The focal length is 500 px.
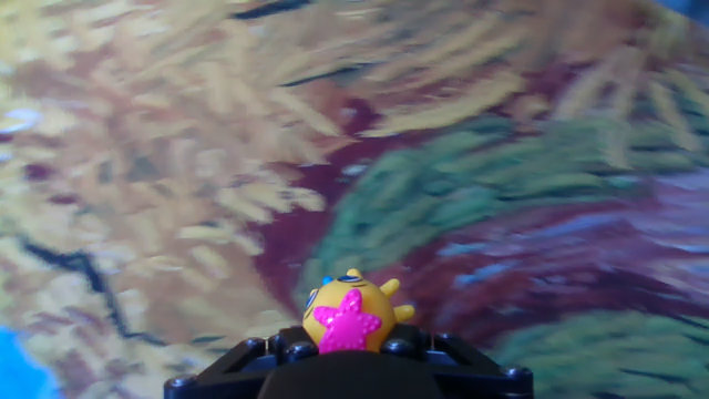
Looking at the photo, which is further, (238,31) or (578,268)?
(238,31)

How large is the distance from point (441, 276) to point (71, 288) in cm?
26.1

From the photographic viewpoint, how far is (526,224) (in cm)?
32.7

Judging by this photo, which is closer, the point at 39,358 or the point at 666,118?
the point at 666,118

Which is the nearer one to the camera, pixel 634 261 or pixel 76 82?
pixel 634 261

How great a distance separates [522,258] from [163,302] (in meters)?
0.246

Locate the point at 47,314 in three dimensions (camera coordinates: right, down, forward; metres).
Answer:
(-0.222, 0.085, 0.359)

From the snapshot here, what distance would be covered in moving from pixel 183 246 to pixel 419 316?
170 millimetres

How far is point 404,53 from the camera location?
1.114ft

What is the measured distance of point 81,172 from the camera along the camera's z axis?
361mm

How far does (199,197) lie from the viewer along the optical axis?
351mm

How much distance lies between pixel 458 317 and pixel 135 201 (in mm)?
237

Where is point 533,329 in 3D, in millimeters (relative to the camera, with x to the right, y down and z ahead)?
(113, 87, 324)

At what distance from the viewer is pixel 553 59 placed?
329mm

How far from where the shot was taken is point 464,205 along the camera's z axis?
331 mm

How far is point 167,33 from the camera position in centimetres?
35.9

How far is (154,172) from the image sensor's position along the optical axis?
35.5 cm

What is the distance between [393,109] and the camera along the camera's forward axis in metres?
0.339

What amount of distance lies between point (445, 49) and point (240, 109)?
0.147 metres

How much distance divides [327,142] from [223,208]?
8.6 cm

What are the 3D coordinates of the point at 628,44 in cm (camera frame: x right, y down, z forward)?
(17.5, -9.7, 32.4)
